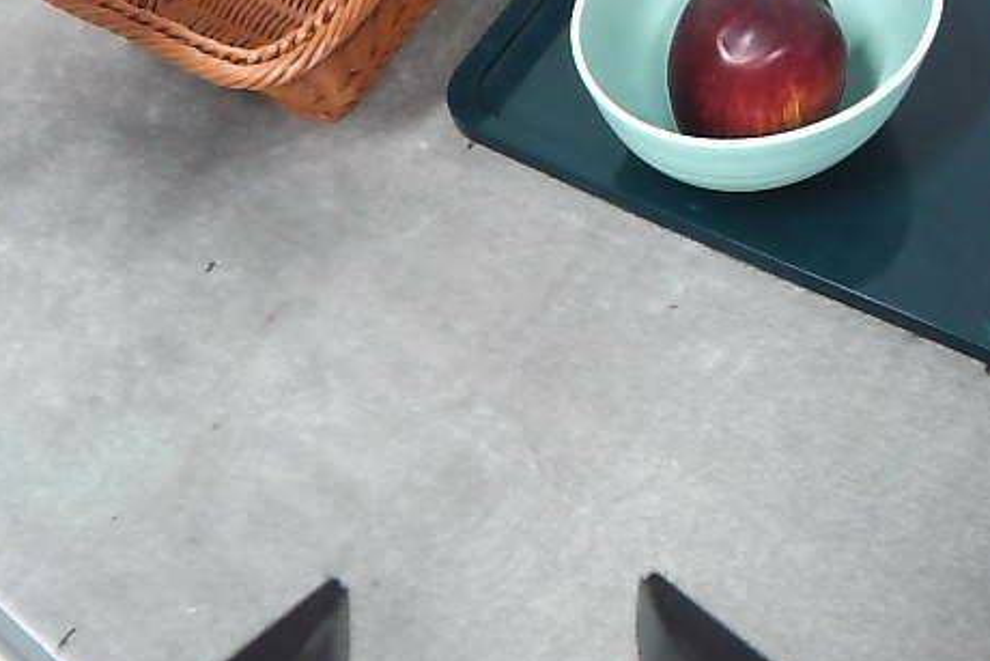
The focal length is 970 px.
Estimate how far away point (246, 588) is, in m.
0.343
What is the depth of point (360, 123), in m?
0.430
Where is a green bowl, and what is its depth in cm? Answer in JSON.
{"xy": [627, 85], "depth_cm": 36.3}
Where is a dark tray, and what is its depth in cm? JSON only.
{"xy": [988, 227], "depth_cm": 32.8}
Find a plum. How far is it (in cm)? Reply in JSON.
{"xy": [756, 50], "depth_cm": 31.7}
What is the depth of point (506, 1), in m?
0.441
